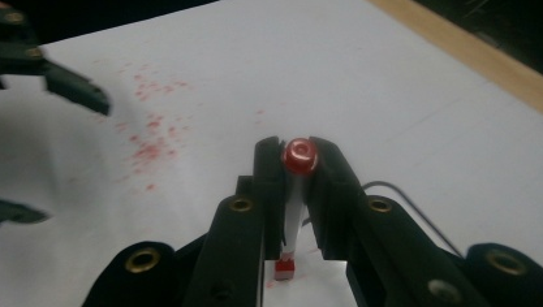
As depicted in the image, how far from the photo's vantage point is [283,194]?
8.3cm

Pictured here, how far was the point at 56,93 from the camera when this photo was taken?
0.543 ft

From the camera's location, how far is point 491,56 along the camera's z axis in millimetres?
350

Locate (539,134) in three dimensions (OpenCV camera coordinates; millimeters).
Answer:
(241, -17, 254)

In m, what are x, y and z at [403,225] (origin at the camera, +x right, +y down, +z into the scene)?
(0.031, 0.017, 0.066)

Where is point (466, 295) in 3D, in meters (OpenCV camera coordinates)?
(0.033, 0.024, 0.048)

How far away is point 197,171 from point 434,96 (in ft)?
0.769

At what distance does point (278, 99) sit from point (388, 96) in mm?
108

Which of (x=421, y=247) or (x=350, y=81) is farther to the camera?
(x=350, y=81)

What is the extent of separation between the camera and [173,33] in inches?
12.27

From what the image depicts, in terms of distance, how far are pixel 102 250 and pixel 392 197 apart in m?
0.200

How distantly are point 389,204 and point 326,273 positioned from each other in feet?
0.380

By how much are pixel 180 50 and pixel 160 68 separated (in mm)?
33

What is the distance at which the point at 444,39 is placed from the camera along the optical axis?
365mm

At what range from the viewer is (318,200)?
0.088m

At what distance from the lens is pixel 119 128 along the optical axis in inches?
9.17

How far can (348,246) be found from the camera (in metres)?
0.079

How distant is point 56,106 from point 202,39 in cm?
15.3

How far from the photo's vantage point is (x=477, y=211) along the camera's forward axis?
206 mm

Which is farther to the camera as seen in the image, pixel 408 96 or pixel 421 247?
pixel 408 96

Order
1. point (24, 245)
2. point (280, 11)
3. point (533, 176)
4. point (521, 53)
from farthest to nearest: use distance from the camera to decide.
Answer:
point (521, 53) > point (280, 11) > point (533, 176) > point (24, 245)

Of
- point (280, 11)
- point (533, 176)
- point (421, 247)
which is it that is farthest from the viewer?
point (280, 11)

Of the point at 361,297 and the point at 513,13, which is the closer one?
the point at 361,297
